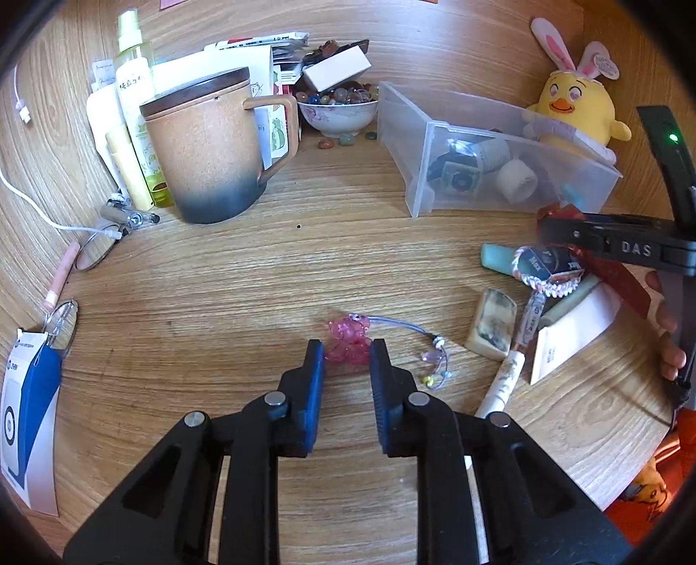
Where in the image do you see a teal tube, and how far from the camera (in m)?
[496,257], 0.158 m

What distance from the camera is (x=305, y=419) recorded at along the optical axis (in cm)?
6.8

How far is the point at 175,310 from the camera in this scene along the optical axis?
0.147 metres

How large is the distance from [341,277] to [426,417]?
0.356 feet

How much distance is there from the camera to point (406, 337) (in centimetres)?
13.7

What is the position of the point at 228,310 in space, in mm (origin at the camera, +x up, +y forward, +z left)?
(-17, 148, 71)

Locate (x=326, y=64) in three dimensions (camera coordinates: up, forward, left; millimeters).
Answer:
(245, 228, 23)

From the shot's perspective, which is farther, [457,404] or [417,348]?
[417,348]

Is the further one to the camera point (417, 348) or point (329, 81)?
point (329, 81)

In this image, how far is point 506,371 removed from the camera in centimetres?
11.1

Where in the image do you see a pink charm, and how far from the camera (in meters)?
(348, 343), 0.131 meters

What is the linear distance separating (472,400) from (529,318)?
5.9 cm

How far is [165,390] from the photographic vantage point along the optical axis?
0.114 m

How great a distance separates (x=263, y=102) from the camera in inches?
5.84

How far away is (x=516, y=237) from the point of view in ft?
0.616

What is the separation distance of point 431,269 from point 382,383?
0.333 feet

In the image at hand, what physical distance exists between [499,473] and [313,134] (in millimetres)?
364

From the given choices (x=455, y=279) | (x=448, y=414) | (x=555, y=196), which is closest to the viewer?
(x=448, y=414)

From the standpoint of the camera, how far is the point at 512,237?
0.188m

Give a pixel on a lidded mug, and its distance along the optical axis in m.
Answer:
[208,148], 0.148 m
